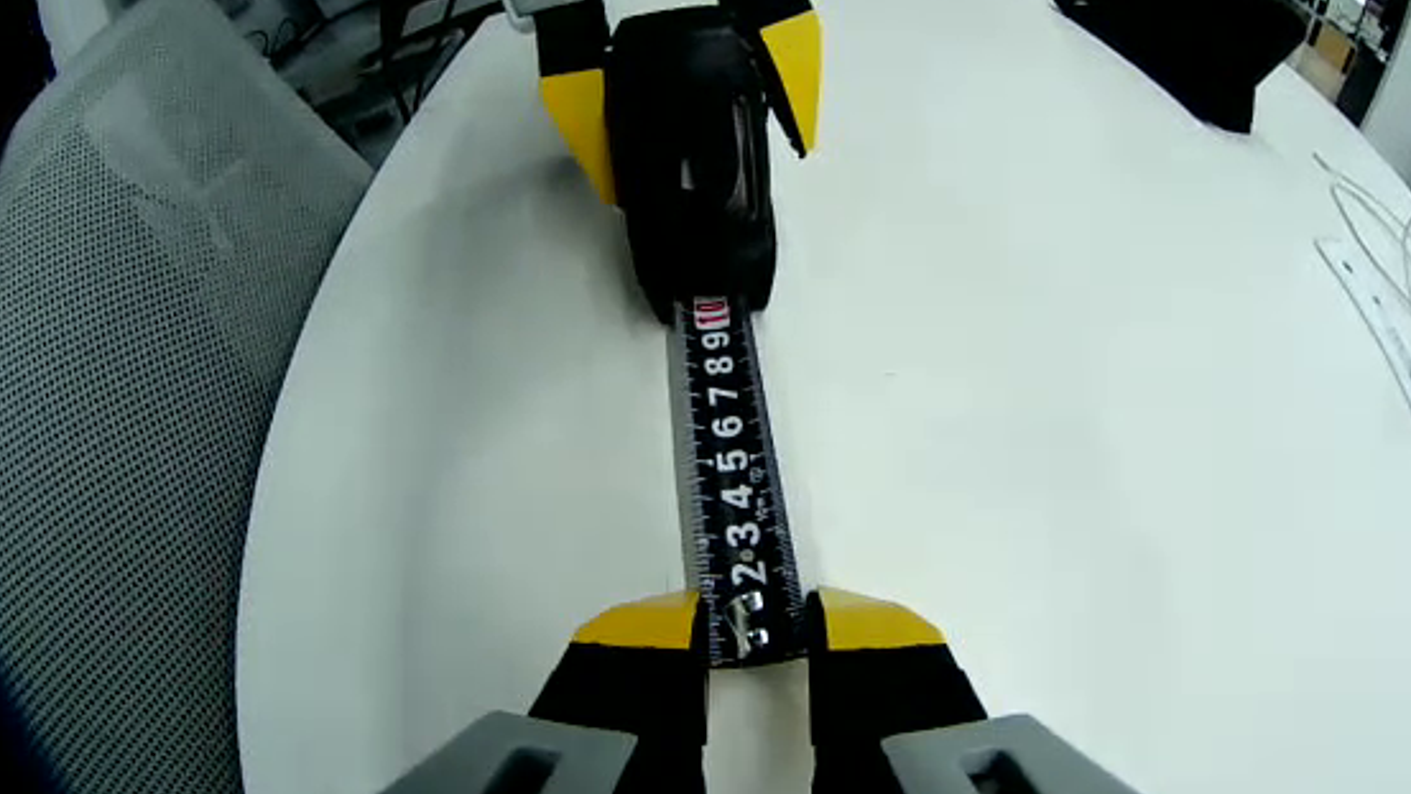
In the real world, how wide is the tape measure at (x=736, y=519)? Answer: 23 millimetres
